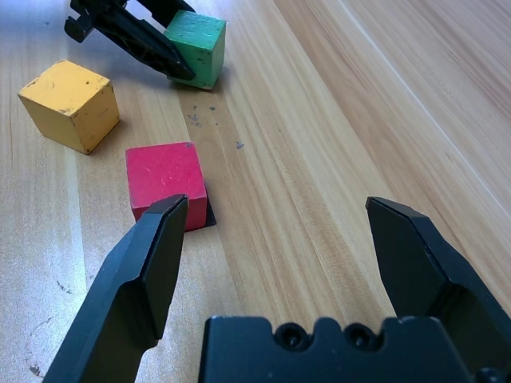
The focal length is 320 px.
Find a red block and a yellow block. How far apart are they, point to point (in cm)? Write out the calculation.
Red block: at (162, 171), depth ≈ 17.5 cm
Yellow block: at (69, 103), depth ≈ 19.1 cm
Gap in the image plane ≈ 7.5 cm
Depth gap = 19.1 − 17.5 = 1.6 cm
Straight-line distance = √(gap in the image plane² + depth gap²) = √(7.5² + 1.6²) = 7.7 cm
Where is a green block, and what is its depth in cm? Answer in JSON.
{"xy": [197, 35], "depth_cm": 24.0}
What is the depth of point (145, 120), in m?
0.243
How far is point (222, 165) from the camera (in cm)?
23.1
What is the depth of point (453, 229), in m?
0.231
